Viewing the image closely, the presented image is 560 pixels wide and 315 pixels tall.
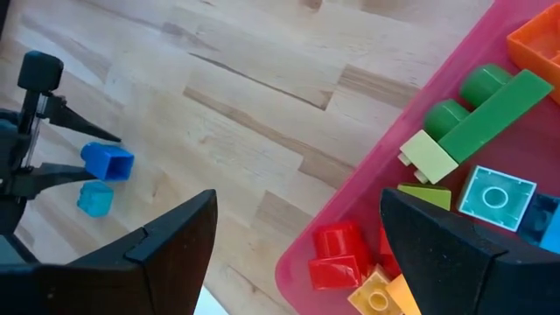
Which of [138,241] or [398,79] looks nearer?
[138,241]

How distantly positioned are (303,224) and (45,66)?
29.1cm

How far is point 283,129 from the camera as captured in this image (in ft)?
0.864

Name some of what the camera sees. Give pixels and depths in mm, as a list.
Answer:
- long green brick (486, 104): 172 mm
- red brick (337, 254): 186 mm
- pink rectangular tray (351, 210): 235 mm

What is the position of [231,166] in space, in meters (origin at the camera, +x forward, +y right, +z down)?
(0.285, -0.047, 0.010)

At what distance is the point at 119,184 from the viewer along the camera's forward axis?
35.1cm

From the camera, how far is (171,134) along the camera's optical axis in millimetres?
317

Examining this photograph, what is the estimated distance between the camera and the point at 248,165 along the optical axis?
0.909ft

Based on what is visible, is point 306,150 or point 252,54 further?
point 252,54

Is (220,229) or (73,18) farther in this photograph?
(73,18)

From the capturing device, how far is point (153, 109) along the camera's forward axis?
1.081 ft

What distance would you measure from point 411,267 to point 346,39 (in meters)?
0.203

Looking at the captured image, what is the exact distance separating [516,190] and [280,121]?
0.179 m

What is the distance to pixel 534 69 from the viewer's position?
176 millimetres

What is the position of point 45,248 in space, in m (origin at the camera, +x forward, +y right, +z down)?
(0.412, -0.342, 0.135)

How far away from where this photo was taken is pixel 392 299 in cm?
20.1

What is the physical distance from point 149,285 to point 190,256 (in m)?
0.020

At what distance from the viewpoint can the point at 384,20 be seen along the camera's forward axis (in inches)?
8.99
